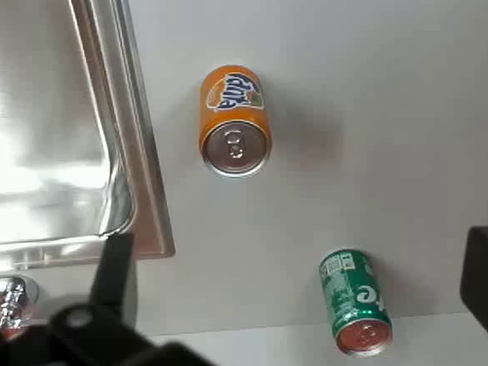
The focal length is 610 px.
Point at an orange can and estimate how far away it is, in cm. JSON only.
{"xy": [235, 121], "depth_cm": 47.7}
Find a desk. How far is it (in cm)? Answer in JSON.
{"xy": [439, 99], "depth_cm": 55.8}
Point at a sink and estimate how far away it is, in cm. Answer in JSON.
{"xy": [21, 75], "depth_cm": 66.7}
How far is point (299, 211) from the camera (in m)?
0.64
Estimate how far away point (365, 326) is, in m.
0.61
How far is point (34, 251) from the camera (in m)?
0.70
